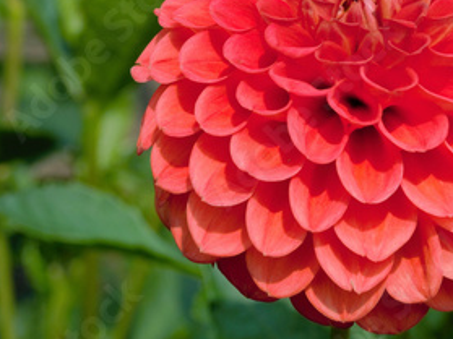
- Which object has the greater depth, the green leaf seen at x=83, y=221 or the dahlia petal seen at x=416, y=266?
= green leaf
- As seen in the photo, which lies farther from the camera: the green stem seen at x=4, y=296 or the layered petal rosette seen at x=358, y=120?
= green stem
